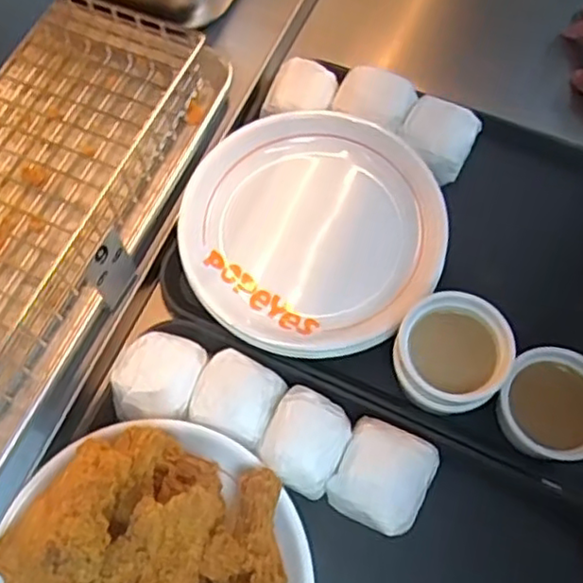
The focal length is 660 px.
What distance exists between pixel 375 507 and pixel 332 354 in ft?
0.381

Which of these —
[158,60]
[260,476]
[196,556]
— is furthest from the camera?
[158,60]

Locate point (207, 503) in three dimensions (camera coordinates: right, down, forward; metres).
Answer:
(-0.050, 0.124, 0.398)

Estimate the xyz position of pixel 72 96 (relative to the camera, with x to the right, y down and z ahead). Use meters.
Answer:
(-0.209, -0.186, 0.610)

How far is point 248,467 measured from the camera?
1.570 feet

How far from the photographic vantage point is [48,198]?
1.901ft

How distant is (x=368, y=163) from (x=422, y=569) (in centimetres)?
32.9

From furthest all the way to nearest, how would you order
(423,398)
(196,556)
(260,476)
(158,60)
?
(158,60), (423,398), (260,476), (196,556)

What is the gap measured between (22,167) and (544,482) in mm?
502

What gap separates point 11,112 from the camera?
0.609m

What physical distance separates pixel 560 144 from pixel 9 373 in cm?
52.0

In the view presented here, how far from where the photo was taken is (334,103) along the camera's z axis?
599mm

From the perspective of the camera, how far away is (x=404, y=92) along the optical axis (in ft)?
1.969

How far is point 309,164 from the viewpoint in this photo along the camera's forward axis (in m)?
0.593

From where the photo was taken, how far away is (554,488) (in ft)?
1.632

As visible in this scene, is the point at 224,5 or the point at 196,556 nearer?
the point at 196,556

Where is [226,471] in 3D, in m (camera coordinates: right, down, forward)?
(-0.048, 0.128, 0.485)

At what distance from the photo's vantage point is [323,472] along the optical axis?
1.591ft

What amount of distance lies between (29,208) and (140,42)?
7.14 inches

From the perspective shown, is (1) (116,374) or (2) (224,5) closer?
(1) (116,374)

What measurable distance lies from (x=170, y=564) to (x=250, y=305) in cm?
22.7

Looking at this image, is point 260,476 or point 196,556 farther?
point 260,476

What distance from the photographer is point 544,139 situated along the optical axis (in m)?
0.616
